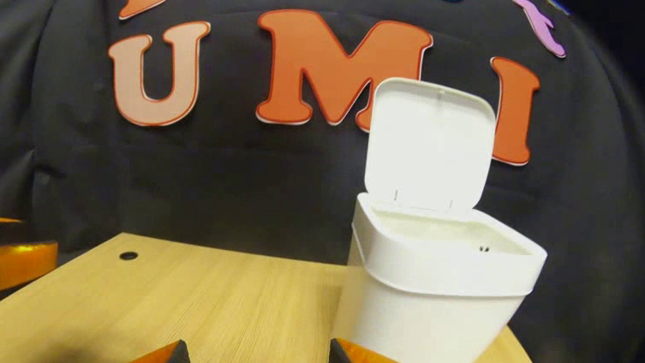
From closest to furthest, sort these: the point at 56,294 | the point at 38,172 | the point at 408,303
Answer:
the point at 408,303 → the point at 56,294 → the point at 38,172

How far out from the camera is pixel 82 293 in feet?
1.094

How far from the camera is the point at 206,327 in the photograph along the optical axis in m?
0.346

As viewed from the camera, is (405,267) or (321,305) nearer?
(405,267)

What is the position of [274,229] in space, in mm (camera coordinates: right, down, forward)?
(-112, 129, 630)

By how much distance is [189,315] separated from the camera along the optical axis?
365 mm

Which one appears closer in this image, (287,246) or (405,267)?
(405,267)

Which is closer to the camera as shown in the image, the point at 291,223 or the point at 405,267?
the point at 405,267

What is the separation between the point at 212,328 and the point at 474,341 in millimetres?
375

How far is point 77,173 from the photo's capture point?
0.534 meters

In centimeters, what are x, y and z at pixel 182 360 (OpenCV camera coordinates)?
(-6.7, 10.3, 9.9)

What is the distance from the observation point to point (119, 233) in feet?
2.097

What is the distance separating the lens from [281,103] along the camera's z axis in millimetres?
522

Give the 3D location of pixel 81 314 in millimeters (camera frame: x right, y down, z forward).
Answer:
(-401, 245, 278)

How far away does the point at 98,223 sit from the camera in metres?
0.585

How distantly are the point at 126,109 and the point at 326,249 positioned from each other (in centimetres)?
63.3

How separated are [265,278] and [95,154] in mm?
606

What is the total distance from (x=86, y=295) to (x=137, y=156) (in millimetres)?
404

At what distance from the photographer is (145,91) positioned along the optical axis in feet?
1.688

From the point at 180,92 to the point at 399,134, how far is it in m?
0.459

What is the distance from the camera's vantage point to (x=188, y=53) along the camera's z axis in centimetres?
48.4

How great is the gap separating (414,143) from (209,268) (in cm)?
50.2

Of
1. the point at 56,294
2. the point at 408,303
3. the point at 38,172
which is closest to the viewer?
the point at 408,303
